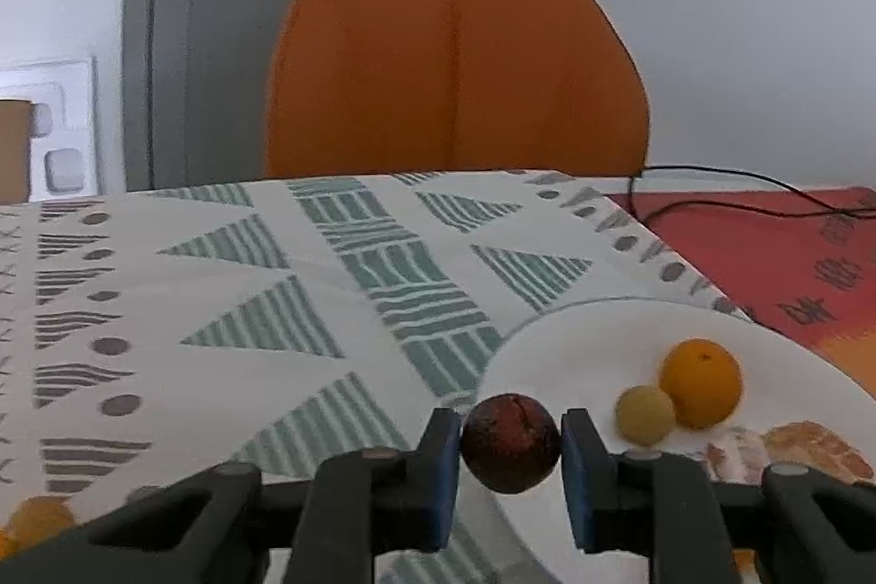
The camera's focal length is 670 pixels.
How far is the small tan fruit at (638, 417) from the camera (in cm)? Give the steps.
Real size ≈ 2.8 cm
Edge pixels: (615, 422), (676, 411)
Size in pixels = √((676 - 615)² + (422 - 411)²) = 62 px
Distance = focal length · real size / size in pixels = 670 · 2.8 / 62 = 30.3 cm
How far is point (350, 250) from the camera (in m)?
0.390
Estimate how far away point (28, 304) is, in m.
0.284
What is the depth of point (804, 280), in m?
0.501
